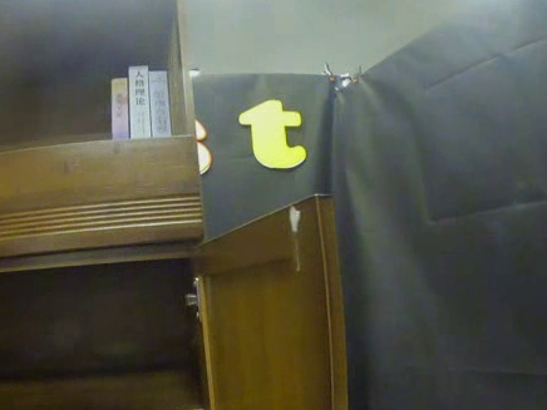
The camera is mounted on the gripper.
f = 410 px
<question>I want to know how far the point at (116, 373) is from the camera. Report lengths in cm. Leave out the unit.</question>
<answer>56.3</answer>
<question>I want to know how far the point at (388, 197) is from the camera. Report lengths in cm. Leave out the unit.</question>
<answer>101.6</answer>
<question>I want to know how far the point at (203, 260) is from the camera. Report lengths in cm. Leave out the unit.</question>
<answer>40.3</answer>
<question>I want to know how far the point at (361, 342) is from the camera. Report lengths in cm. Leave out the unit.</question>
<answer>95.1</answer>
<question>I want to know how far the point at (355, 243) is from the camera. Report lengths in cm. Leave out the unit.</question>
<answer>107.3</answer>
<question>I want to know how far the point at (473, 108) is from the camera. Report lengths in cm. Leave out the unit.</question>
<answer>84.3</answer>
